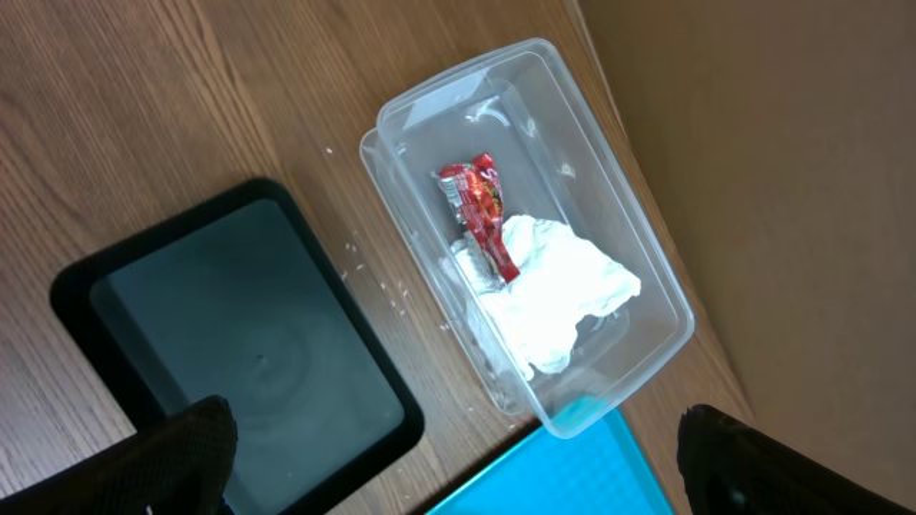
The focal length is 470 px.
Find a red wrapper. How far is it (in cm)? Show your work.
Location: (468, 179)
Edge pixels: (463, 163), (502, 277)
Apparent size = √((502 - 463)² + (277 - 163)²) = 120 px
Actual size ≈ 12.2 cm
Distance from the camera = focal length × actual size / apparent size = 470 × 12.2 / 120 = 47.8 cm
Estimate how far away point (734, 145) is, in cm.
46.5
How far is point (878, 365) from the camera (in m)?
0.43
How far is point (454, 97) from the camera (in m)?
0.44
